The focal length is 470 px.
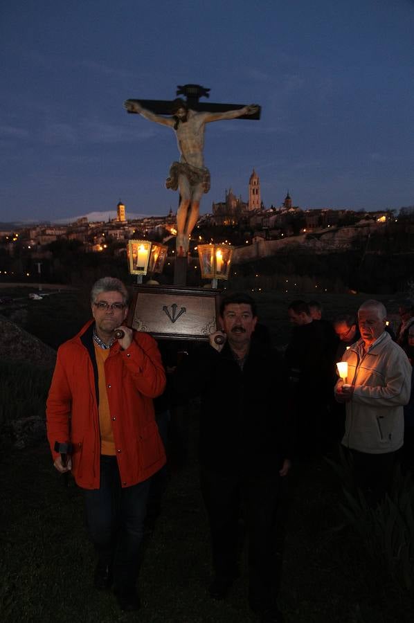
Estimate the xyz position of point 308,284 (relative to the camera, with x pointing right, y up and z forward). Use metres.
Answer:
(9.56, 2.51, 44.47)

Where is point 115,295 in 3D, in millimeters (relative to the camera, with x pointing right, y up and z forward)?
(-602, 103, 3121)

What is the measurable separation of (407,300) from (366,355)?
71.6 ft

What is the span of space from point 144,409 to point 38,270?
64307 mm

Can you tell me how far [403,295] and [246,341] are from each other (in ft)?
110

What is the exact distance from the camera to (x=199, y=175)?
6.52 metres

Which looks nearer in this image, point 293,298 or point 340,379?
point 340,379

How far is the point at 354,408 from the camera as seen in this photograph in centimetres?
416

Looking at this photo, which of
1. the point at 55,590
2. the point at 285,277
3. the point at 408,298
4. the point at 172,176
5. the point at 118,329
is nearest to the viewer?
the point at 118,329

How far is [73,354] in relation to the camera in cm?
317

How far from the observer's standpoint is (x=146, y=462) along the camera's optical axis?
3219 millimetres

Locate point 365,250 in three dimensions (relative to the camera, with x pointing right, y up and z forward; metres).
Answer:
(25.99, 9.95, 77.50)

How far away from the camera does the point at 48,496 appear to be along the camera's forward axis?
529cm

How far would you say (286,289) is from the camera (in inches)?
1702

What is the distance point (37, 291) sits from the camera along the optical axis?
46.0 meters

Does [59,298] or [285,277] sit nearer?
[59,298]

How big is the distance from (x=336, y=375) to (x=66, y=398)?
358cm

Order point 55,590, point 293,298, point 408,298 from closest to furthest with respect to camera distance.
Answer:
point 55,590
point 408,298
point 293,298

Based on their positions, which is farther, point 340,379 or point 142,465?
point 340,379

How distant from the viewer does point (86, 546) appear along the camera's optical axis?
4262mm

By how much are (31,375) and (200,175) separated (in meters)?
5.13

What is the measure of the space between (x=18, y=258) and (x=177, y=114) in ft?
253

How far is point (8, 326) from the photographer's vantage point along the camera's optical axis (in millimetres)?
12516
